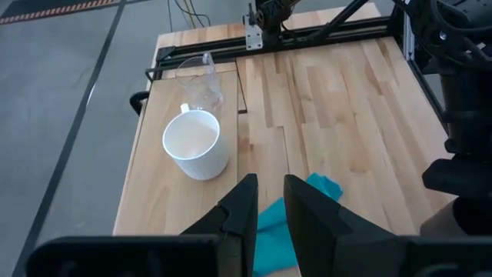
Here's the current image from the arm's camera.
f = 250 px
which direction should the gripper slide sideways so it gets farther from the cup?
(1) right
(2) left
(1)
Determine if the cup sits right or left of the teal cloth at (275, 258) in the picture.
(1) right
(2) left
(2)
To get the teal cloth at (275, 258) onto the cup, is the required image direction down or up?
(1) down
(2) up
(2)
